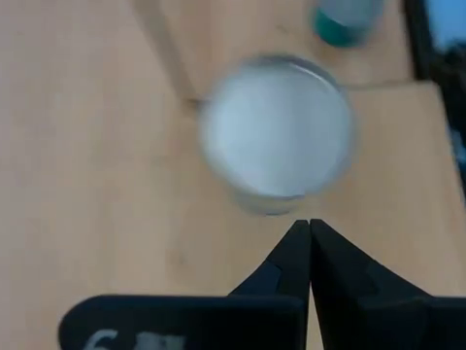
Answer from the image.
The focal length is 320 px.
How far sideways must you move the gripper to be aligned with the teal can at (346,17)? In cm, please. Format: JSON Positive means left.
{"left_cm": -5.3}
How much farther forward along the tool axis is the teal can at (346,17) than the fingertips? In cm, please. Format: JSON
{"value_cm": 22.2}
How far is the teal can at (346,17) displaced vertically from the end effector's aim, in the end effector frame? In cm, please. Format: JSON Use signs: + is up.
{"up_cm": 9.5}
